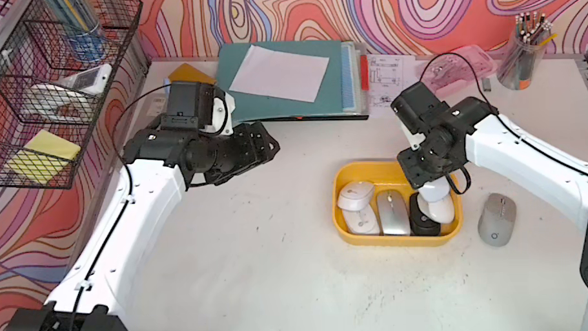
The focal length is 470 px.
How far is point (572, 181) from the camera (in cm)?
51.7
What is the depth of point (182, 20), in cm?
116.7
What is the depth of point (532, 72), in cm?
114.2
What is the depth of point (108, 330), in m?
0.397
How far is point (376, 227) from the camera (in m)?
0.912
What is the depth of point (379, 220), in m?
0.918
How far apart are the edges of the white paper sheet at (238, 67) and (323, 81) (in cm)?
21.0
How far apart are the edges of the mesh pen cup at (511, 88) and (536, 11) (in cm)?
19.3
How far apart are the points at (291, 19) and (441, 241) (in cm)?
63.3
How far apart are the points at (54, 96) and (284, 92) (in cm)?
48.9
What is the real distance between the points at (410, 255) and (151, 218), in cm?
54.4
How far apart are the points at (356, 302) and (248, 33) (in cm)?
69.3
